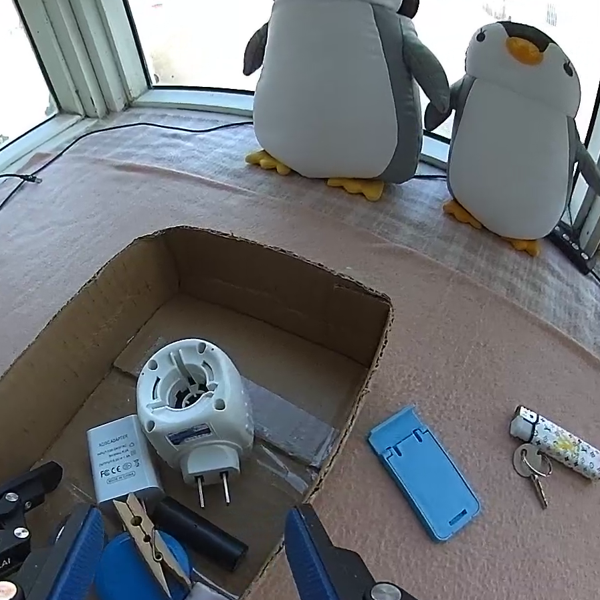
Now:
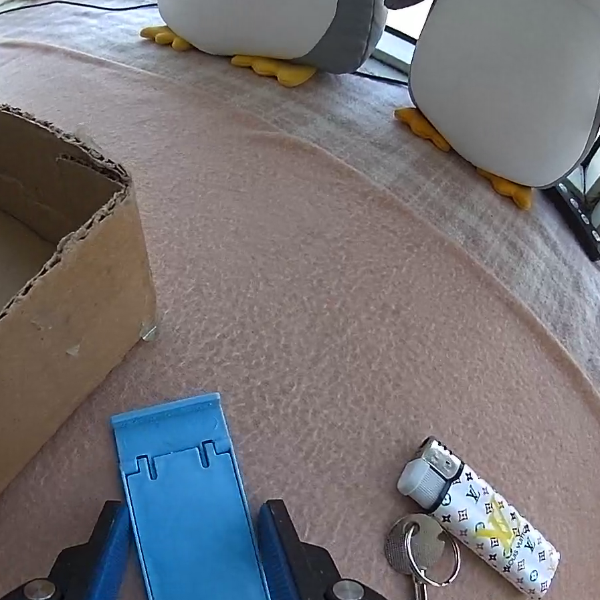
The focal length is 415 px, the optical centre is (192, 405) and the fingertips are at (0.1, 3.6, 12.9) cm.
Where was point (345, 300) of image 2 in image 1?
[459, 345]
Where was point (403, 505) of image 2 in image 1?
[516, 442]
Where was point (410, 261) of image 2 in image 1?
[483, 314]
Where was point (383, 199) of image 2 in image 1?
[458, 279]
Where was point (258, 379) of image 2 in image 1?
[433, 395]
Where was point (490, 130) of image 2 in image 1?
[506, 210]
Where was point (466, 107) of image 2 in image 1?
[489, 197]
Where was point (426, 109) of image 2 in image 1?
[462, 201]
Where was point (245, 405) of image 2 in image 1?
[431, 409]
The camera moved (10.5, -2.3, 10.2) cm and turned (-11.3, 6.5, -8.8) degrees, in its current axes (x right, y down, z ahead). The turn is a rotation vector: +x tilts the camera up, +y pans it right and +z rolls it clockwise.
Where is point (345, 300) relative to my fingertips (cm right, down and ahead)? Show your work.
In image 1: (459, 345)
Lens distortion: too large to triangulate
Depth by eye ≈ 14.8 cm
Right of the camera ≈ 5.9 cm
Down from the camera ≈ -4.0 cm
Offset = (right, down, depth) - fingertips = (5.9, -4.0, 14.8) - (0.1, 3.6, 12.9) = (5.8, -7.6, 1.9) cm
Is that point where the fingertips would close? no
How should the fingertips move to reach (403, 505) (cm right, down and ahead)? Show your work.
In image 1: (516, 442)
Lens distortion: too large to triangulate
Depth by eye ≈ 12.4 cm
Right of the camera ≈ 7.1 cm
Down from the camera ≈ 3.4 cm
Offset = (right, down, depth) - fingertips = (7.1, 3.4, 12.4) - (0.1, 3.6, 12.9) = (7.0, -0.2, -0.5) cm
Is that point where the fingertips would close? no
